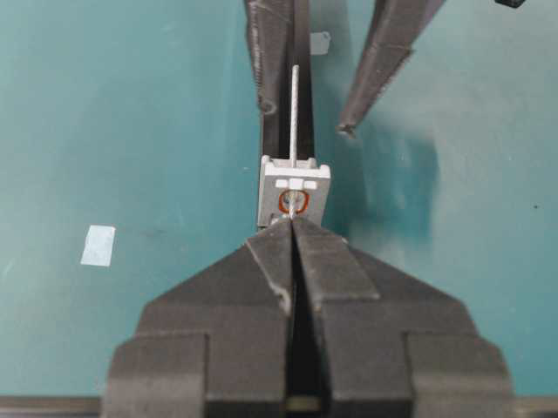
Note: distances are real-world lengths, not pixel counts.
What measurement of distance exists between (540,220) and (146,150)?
172mm

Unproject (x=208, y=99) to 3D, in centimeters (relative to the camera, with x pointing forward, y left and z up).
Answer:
(26.6, 3.1, 5.5)

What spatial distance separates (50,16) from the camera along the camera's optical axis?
29.2cm

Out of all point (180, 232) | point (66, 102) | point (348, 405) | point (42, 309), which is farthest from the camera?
point (66, 102)

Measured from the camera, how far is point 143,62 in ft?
0.909

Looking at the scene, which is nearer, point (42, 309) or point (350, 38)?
point (42, 309)

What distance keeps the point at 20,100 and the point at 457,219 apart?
0.200 meters

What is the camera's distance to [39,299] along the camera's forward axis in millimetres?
203

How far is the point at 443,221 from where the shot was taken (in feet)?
0.777

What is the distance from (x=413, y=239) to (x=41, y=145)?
0.531 feet

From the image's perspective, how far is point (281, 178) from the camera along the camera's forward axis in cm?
16.3

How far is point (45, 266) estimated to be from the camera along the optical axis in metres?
0.210

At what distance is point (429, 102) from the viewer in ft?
0.913

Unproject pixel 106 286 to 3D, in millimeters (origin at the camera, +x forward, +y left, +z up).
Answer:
(208, 62, -25)

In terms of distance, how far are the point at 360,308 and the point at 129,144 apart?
0.180 metres

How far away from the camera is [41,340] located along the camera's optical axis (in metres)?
0.194

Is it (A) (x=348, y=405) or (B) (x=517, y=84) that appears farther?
(B) (x=517, y=84)

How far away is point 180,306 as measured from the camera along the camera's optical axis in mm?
92

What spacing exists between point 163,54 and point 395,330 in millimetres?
234

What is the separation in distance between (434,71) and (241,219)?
137 mm

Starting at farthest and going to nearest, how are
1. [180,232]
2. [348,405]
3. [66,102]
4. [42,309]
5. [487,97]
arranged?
[487,97]
[66,102]
[180,232]
[42,309]
[348,405]

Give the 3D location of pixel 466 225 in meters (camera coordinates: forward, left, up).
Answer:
(0.237, -0.080, -0.003)
